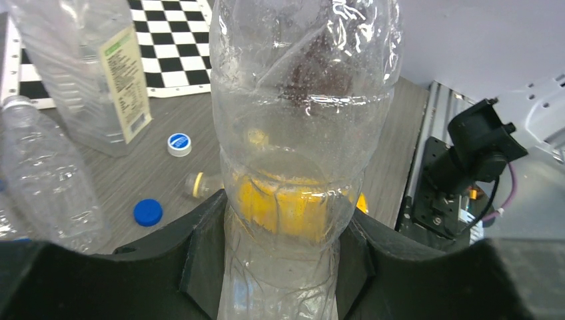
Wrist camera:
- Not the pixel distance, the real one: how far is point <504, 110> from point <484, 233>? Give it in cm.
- About 20.1 centimetres
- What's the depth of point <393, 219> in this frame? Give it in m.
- About 0.420 metres
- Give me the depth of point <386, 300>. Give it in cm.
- About 6.3 centimetres
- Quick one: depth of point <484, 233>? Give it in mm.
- About 445 millimetres
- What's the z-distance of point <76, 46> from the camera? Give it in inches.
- About 9.5 inches
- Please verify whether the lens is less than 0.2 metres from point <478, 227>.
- No
